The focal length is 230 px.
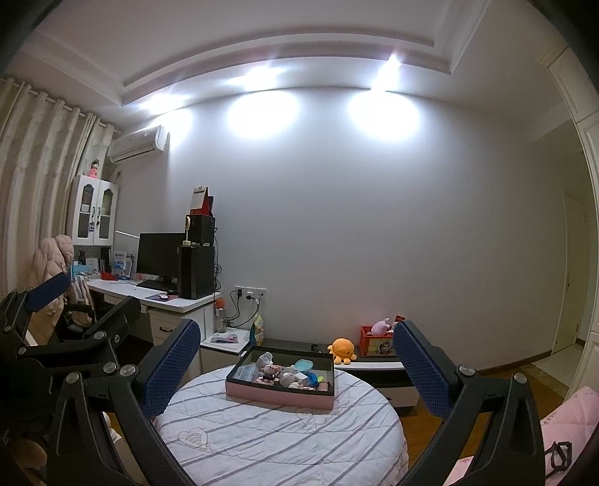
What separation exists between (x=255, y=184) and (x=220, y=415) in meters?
1.584

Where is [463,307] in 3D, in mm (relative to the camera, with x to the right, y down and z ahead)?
(1371, 419, 1475)

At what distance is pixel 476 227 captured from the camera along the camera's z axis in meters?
1.455

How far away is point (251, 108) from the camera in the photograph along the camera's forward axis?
1.709 meters

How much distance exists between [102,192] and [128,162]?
451 millimetres

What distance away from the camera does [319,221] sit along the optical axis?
1634 mm

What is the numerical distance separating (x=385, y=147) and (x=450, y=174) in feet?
1.979

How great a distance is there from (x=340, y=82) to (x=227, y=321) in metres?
2.210

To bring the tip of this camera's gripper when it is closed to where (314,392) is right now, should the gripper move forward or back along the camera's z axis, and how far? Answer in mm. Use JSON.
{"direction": "forward", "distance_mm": 351}

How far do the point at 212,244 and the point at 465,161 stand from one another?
7.234 ft

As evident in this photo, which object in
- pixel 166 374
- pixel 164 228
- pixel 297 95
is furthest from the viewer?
pixel 164 228

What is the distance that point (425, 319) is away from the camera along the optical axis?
152.7 centimetres

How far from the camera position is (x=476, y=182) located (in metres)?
1.441

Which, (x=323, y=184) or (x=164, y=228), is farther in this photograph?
(x=164, y=228)

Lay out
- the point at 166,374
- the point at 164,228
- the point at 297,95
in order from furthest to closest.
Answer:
the point at 164,228 → the point at 297,95 → the point at 166,374

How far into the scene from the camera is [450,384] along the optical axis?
0.220 feet

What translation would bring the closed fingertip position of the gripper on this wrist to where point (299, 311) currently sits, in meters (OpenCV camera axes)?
(0.035, 0.368, 1.529)

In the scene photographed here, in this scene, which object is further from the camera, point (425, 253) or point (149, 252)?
point (149, 252)

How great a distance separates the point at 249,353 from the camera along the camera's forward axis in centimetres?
70.2

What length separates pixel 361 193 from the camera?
1.589 m

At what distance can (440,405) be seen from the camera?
0.223ft

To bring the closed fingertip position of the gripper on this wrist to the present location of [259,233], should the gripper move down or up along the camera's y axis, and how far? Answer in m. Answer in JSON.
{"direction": "up", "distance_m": 0.203}

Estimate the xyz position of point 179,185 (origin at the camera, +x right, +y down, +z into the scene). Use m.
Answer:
(-1.028, -0.630, 1.806)

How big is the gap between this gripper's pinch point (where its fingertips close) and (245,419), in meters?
0.451

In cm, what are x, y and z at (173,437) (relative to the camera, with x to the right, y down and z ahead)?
(-24.2, 36.2, 30.4)

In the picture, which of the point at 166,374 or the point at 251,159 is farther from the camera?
the point at 251,159

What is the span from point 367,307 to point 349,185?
35.11 inches
